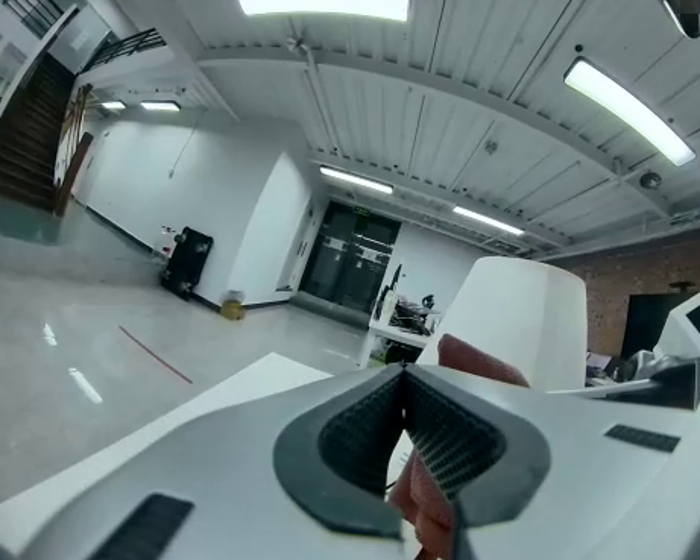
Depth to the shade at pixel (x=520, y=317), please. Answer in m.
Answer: 0.172 metres.
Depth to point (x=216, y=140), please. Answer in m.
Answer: 3.073 metres.
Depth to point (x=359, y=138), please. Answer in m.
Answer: 2.863 metres.
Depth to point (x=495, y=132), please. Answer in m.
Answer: 1.745 metres.
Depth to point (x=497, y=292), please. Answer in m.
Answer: 0.198 metres.
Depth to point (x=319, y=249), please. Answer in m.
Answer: 4.436 metres.
